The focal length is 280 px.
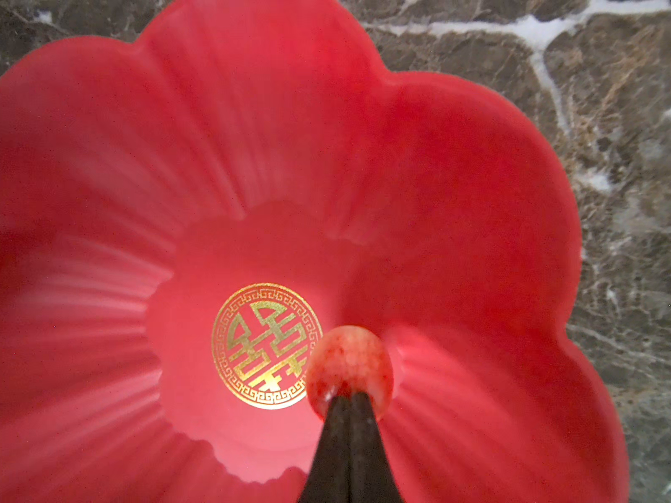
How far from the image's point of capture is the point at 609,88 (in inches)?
4.61

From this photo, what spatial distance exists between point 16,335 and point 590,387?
0.22 meters

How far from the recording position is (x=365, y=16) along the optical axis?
13.5 centimetres

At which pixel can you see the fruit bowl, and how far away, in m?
(493, 130), 0.081 m

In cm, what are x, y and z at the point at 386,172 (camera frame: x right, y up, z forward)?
(2.0, 2.9, 11.0)

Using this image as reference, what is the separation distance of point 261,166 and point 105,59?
62 mm

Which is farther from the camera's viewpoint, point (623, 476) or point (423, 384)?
point (423, 384)

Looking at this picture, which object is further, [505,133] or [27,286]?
[27,286]

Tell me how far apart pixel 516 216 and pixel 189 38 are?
0.406 ft

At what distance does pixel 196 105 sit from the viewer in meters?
0.12

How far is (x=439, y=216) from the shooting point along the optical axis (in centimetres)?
10.6

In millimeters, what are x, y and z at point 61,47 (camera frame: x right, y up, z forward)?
(-97, 67, 105)

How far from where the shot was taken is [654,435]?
11.8 cm

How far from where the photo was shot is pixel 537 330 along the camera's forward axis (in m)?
0.08

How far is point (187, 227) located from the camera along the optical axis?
14.9 centimetres

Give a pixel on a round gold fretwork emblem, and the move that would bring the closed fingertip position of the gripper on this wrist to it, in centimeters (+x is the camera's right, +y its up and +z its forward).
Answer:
(249, 344), offset (-4.9, 0.6, 5.2)

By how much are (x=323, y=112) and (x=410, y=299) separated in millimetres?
81

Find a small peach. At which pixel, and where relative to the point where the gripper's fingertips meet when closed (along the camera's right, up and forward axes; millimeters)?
(346, 361), offset (-1, 14, 5)

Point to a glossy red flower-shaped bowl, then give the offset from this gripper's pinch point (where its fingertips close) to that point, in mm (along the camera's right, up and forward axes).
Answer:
(253,130), offset (-41, 99, 28)

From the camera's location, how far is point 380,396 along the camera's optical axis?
3.94 inches

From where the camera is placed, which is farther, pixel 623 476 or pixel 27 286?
pixel 27 286
